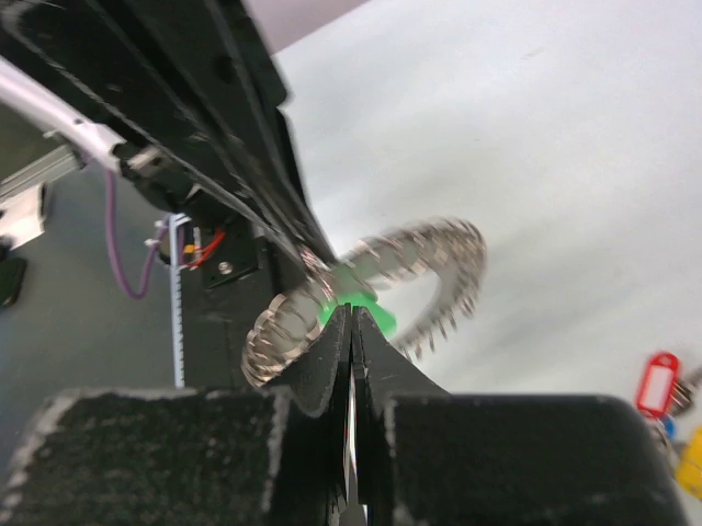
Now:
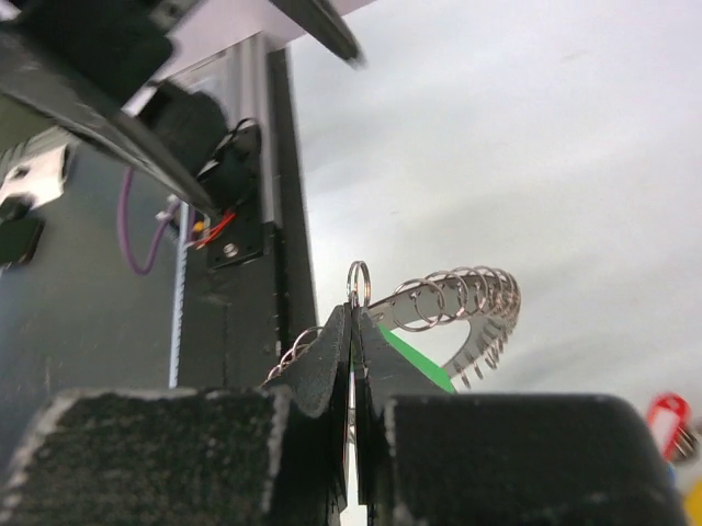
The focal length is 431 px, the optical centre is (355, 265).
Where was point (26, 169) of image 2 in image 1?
[3, 210]
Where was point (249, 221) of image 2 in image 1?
[240, 238]
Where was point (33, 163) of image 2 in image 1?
[9, 204]
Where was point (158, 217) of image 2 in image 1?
[147, 243]
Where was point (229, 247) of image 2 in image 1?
[224, 264]
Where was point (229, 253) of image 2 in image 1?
[224, 271]
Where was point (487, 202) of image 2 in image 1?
[470, 195]
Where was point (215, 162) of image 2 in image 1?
[201, 185]
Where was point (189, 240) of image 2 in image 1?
[181, 263]
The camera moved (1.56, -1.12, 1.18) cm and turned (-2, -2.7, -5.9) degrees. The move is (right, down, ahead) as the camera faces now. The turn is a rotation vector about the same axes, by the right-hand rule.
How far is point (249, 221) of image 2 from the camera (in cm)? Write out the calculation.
Match in image 1: (240, 238)
Lens distortion: small
Without the rotation = (240, 238) rotated by (2, 2.7, 5.9) degrees = (265, 213)
Shift in x = 265 − 249 = 16 px
Pixels from centre = 265 − 355 = -90 px
Depth = (focal length × move right − pixels from centre × move ahead) ÷ shift = (431 × 1.56 − (-90) × 1.18) ÷ 16 = (672.36 − (-106.2)) ÷ 16 = 778.56 ÷ 16 = 48.7 cm
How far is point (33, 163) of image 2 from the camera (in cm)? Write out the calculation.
Match in image 1: (9, 204)
Lens distortion: small
Without the rotation = (9, 204) rotated by (2, 2.7, 5.9) degrees = (47, 158)
Shift in x = 47 − 33 = 14 px
Pixels from centre = 47 − 355 = -308 px
Depth = (focal length × move right − pixels from centre × move ahead) ÷ shift = (431 × 1.56 − (-308) × 1.18) ÷ 14 = (672.36 − (-363.44)) ÷ 14 = 1035.8 ÷ 14 = 74.0 cm
